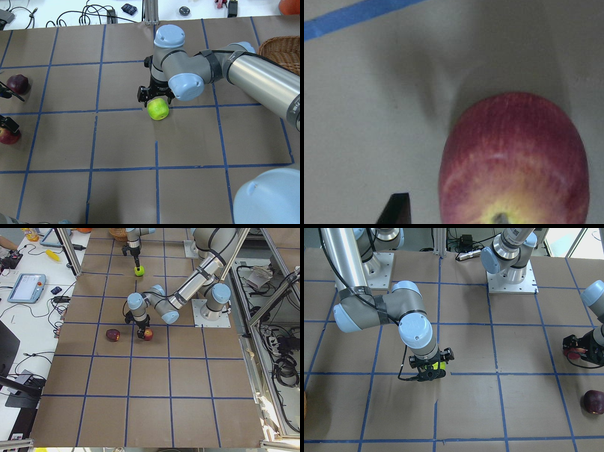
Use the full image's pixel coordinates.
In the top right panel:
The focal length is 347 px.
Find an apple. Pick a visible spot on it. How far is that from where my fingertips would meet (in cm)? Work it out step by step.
Where the fingertips would meet: pixel (514, 199), depth ≈ 16.0 cm
Apple: pixel (513, 175), depth ≈ 13.7 cm
Ahead = object depth - fingertip depth = 13.7 - 16.0 = -2.3 cm
Right of the fingertips ≈ -0.2 cm
Down from the fingertips ≈ -1.8 cm
Distance = √(ahead² + right² + down²) = √((-2.3)² + (-0.2)² + (-1.8)²) = 2.9 cm
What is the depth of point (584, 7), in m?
0.172
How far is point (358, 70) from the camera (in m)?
0.179
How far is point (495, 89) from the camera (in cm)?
18.5
